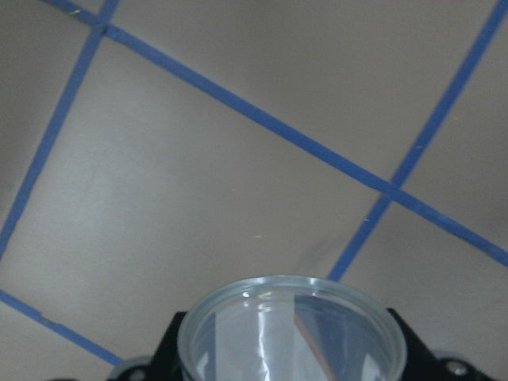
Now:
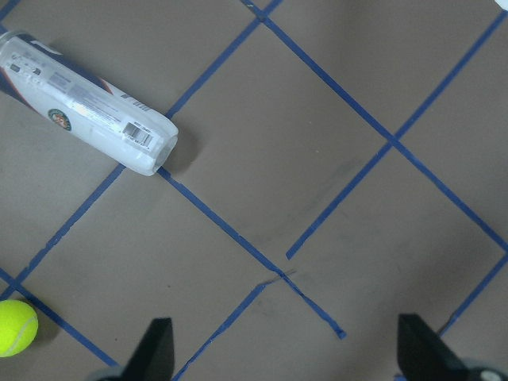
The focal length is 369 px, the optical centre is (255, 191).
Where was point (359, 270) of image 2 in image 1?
out of view
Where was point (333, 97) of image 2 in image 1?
[263, 137]
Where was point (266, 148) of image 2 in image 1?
[168, 248]
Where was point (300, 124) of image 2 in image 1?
[215, 197]
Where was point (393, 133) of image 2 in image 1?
[388, 179]
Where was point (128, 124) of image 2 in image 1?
out of view
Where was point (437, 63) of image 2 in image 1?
[453, 23]
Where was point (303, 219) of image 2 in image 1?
hidden
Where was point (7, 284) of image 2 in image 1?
out of view
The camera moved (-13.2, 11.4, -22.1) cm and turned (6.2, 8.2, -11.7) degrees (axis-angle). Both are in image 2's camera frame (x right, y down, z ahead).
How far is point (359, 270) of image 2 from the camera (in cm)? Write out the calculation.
Match in image 1: out of view, so can't triangulate
Estimated depth ≈ 50.5 cm
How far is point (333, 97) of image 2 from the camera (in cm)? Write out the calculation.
Match in image 1: (263, 137)
Lens distortion: small
Corrected for the turn = (263, 137) rotated by (-6.2, -8.2, 11.7) degrees = (217, 174)
Disparity in x = 217 − 333 = -116 px
Pixels from centre = 217 − 255 = -38 px
Depth = (focal length × move right − pixels from centre × move ahead) / disparity = (369 × (-13.2) − (-38) × (-22.1)) / (-116) = (-4870.8 − 839.8) / (-116) = -5710.6 / (-116) = 49.2 cm
